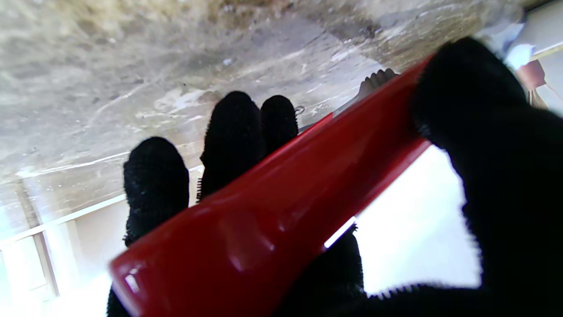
Can you tell how far the spot at pixel [30, 270] is from the camera?
[a] 0.053 m
[b] 0.254 m
[c] 0.559 m
[d] 0.116 m
c
Can you tell how far the spot at pixel [120, 38] is from the camera?
[a] 0.029 m
[b] 0.064 m
b
Can you tell how far the spot at pixel [85, 96] is from the camera?
[a] 0.321 m
[b] 0.085 m
[c] 0.165 m
b
Can you tell how far the spot at pixel [192, 95] is from the camera?
[a] 0.067 m
[b] 0.121 m
[c] 0.390 m
[d] 0.217 m
b
